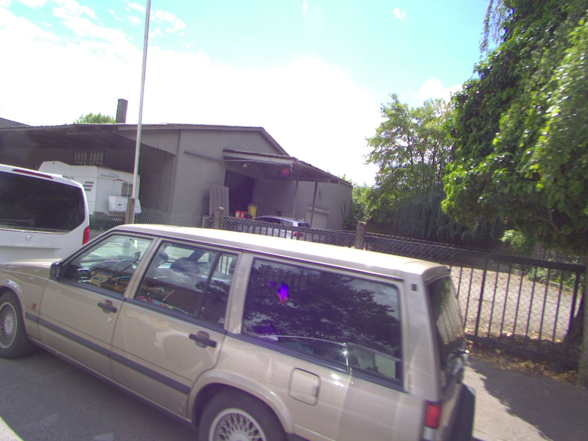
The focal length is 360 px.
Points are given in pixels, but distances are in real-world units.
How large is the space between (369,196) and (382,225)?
4.09m

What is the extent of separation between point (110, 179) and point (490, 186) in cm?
1521

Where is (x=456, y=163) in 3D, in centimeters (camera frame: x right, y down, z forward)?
(256, -86, 588)

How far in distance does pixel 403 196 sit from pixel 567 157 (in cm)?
2947

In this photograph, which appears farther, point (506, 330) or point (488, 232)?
point (488, 232)

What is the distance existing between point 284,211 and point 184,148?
1029cm

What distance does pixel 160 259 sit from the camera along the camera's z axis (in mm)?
2486

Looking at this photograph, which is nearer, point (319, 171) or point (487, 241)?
point (319, 171)

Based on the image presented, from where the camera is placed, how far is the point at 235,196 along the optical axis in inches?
840

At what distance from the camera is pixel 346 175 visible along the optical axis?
132ft

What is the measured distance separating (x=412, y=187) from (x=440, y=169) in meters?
6.85

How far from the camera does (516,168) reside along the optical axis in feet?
14.2

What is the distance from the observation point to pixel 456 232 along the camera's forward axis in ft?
87.6

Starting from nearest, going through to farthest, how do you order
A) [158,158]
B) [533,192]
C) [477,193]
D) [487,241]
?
[533,192], [477,193], [158,158], [487,241]

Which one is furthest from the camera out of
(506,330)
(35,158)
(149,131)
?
(35,158)

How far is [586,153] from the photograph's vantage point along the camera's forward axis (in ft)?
11.9

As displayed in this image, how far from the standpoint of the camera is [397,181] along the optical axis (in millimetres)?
33251

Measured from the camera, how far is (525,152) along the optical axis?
4436 millimetres

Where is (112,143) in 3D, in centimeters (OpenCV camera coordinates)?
(-1005, -411, 1973)

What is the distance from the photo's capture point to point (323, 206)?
31718 mm

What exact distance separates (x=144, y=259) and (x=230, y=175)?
1864cm

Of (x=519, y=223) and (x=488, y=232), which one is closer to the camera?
(x=519, y=223)

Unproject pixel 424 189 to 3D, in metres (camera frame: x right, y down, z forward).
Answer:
(11.11, -2.53, 31.63)
